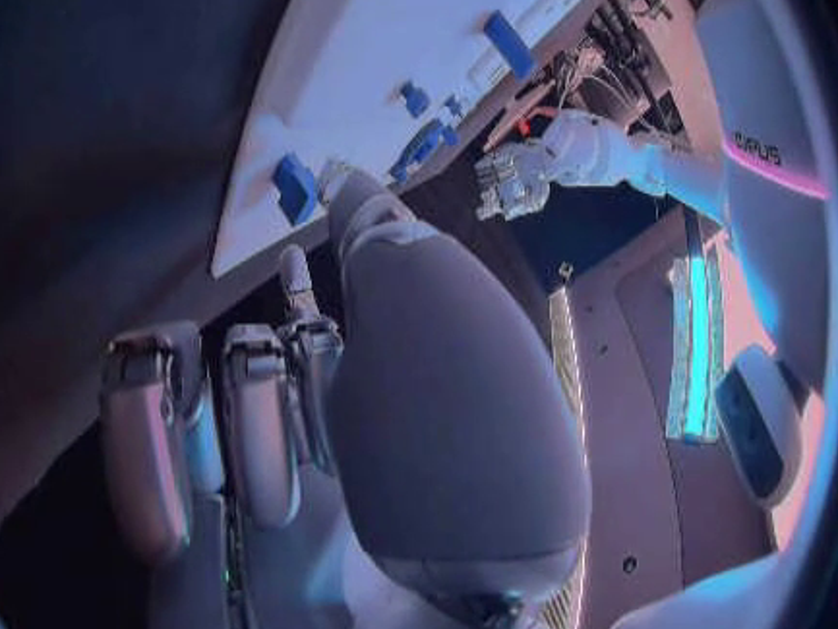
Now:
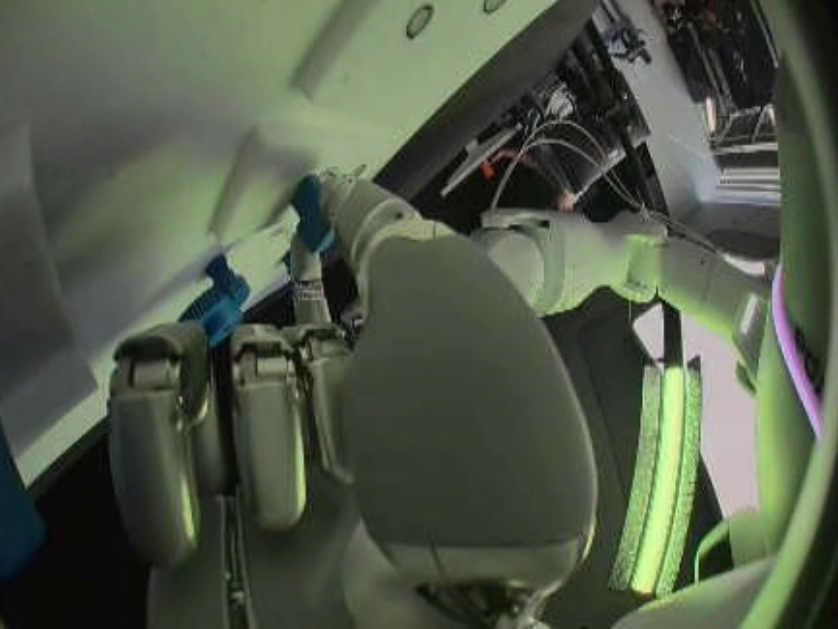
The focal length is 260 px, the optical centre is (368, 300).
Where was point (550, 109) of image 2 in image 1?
[581, 65]
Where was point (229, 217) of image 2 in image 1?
[482, 67]
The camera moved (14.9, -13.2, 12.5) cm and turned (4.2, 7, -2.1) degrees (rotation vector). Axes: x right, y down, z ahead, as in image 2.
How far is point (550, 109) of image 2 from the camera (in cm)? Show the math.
In image 1: (581, 65)
Lens distortion: too large to triangulate
Depth by eye ≈ 100.4 cm
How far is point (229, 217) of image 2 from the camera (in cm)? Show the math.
In image 1: (482, 67)
Lens distortion: too large to triangulate
Depth by eye ≈ 9.8 cm
